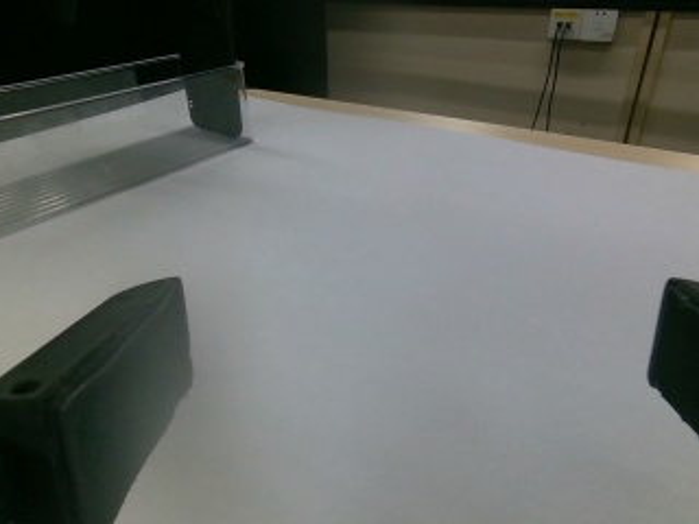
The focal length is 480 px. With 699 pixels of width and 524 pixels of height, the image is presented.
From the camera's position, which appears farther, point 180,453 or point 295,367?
point 295,367

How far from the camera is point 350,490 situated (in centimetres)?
16.3

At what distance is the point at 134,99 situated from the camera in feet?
1.215

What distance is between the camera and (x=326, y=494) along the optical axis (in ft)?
0.533

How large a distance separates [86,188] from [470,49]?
1404 mm

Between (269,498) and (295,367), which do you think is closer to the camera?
(269,498)

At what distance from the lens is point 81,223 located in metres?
0.344

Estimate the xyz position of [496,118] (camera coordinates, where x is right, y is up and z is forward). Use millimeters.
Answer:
(489, 473, 1541)

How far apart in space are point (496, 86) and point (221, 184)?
1.340m

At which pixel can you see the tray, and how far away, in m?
[55,164], 0.344 m

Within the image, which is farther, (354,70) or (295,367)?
(354,70)

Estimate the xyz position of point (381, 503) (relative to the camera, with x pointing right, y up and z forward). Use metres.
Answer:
(0.011, -0.081, 0.158)

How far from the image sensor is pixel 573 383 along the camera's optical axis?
193 mm

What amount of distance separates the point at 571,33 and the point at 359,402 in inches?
56.79

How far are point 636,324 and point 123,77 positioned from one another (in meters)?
0.455

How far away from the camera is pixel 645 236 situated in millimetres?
279

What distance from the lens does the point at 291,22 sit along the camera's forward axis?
1.350 meters

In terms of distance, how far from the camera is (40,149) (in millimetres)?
334
